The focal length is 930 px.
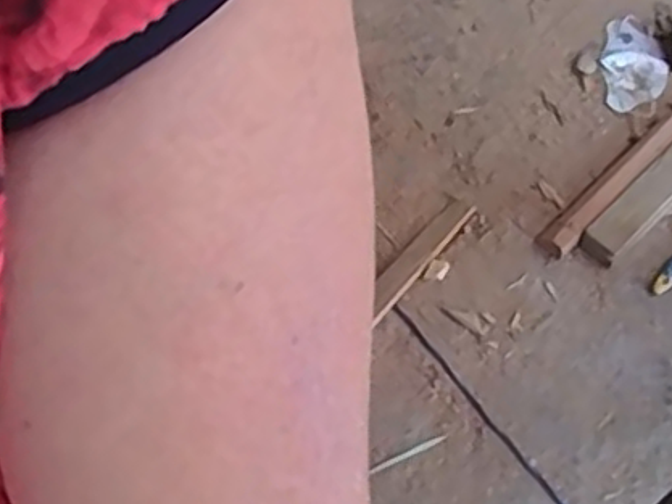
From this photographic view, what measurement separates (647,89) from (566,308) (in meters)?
0.52

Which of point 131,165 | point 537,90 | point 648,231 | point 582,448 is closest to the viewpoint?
point 131,165

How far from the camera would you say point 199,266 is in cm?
16.2

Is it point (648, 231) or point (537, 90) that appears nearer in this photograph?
point (648, 231)

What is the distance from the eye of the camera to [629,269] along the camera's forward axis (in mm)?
1429

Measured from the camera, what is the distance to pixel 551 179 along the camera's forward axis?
5.065ft

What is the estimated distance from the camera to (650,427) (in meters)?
1.27

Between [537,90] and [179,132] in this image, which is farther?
[537,90]

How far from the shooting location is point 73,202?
15.5cm

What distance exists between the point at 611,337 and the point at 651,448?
0.603 ft

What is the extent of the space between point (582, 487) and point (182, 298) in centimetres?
115.7

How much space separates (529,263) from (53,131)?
1.35 meters

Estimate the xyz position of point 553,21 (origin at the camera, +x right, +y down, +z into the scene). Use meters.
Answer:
(0.433, -0.459, 1.830)

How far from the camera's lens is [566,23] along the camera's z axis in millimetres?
1819

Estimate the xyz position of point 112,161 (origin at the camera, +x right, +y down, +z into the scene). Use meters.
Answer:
(-0.036, -0.014, 0.151)

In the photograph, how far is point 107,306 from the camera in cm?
16.3

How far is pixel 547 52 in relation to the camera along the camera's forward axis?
1.75 metres

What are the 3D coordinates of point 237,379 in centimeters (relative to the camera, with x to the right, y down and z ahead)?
(-1.8, 2.4, 17.5)

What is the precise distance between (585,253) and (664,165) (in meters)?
0.22

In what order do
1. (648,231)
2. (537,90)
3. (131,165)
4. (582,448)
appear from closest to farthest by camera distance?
(131,165), (582,448), (648,231), (537,90)

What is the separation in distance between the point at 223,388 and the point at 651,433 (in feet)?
3.92

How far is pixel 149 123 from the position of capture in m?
0.15

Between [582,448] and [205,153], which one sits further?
[582,448]
